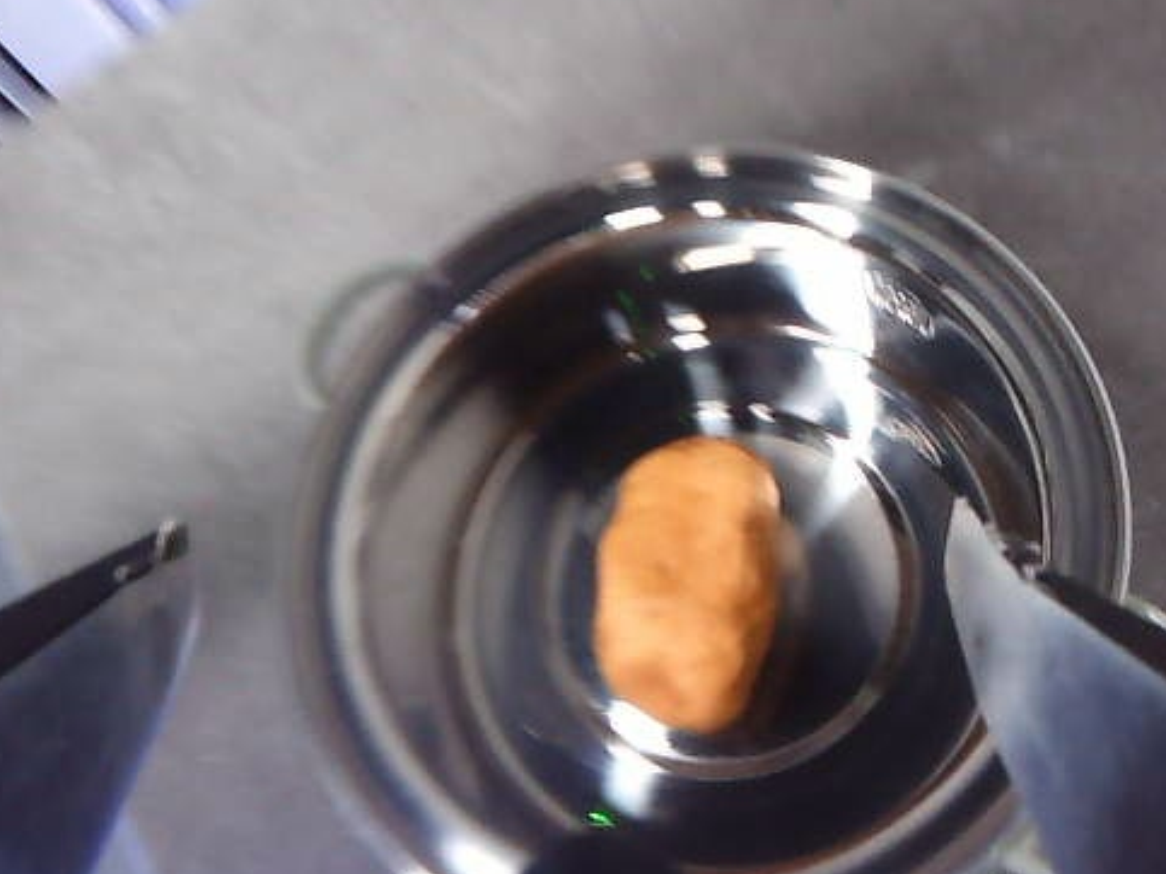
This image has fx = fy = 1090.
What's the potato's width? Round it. I'd estimate 0.06 m.
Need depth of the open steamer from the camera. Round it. The depth is 0.39 m.
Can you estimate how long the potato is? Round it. It's 0.09 m long.
